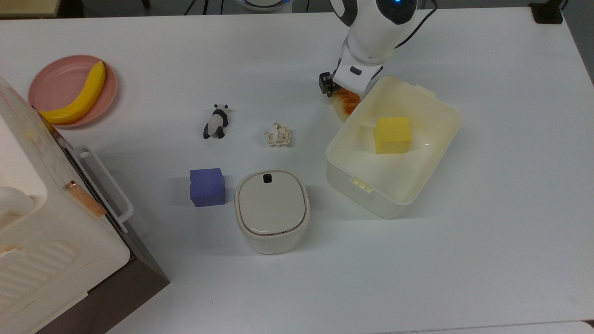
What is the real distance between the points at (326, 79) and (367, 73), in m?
0.126
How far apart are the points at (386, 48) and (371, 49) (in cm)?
2.6
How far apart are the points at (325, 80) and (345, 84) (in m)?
0.110
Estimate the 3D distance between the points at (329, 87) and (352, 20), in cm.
22.9
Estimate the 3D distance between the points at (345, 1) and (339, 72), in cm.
12.6
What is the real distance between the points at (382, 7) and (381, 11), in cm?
0.6
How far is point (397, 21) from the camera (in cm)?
64.0
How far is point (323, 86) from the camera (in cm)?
88.8
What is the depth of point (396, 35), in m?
0.667
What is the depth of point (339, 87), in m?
0.902
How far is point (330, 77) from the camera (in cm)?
86.8
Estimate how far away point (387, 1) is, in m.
0.631
